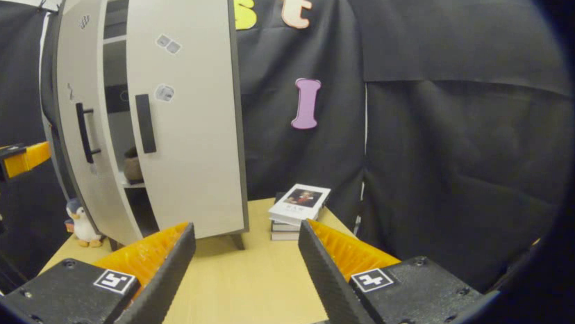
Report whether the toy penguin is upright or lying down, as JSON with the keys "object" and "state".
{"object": "toy penguin", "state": "upright"}
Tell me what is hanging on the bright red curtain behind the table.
The curtain is black, not red; colourful letters hang on it.
At what distance from the camera does the penguin toy at [78, 223] appear?
47.9cm
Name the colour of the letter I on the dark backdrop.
Purple
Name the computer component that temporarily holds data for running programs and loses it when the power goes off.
RAM (random-access memory)
How much farther from the viewer is the spot at pixel [255, 143] than the spot at pixel [106, 219]?
73.2cm
